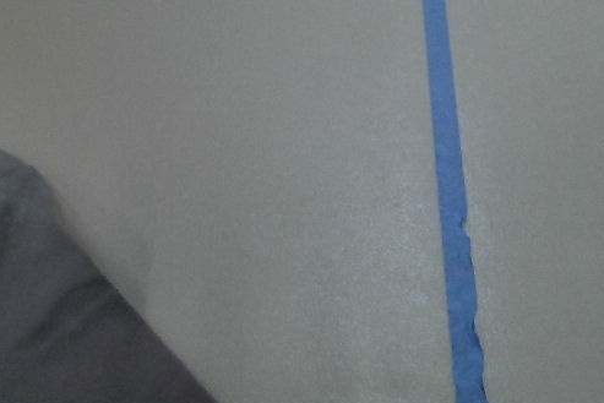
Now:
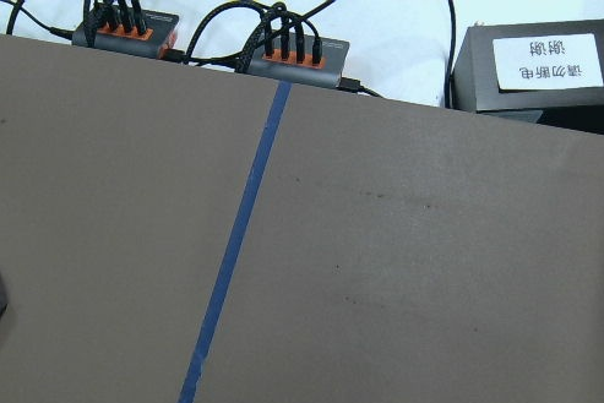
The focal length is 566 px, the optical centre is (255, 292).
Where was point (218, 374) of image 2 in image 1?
[498, 238]
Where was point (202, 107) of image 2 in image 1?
out of view
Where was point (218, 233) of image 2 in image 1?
[401, 49]
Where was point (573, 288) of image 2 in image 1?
out of view
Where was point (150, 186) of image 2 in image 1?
[265, 18]
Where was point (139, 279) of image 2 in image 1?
[292, 134]
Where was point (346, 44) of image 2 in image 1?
out of view
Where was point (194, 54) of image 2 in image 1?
out of view
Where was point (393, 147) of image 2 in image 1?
out of view
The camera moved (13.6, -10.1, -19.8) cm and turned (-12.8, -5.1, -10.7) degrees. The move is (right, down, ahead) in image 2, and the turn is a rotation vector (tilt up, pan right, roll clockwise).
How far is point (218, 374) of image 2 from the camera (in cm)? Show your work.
Match in image 1: (498, 238)
Lens distortion: small
Corrected for the turn = (498, 238) rotated by (12.8, 5.1, 10.7) degrees = (590, 157)
Shift in x = 590 - 218 = 372 px
Pixels from centre = 590 - 255 = 335 px
Depth = (focal length × move right - pixels from centre × move ahead) / shift = (566 × 13.6 - 335 × (-19.8)) / 372 = (7697.6 - (-6633)) / 372 = 14330.6 / 372 = 38.5 cm
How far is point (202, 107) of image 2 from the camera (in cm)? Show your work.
Match in image 1: out of view, so can't triangulate
Estimated depth ≈ 44.2 cm
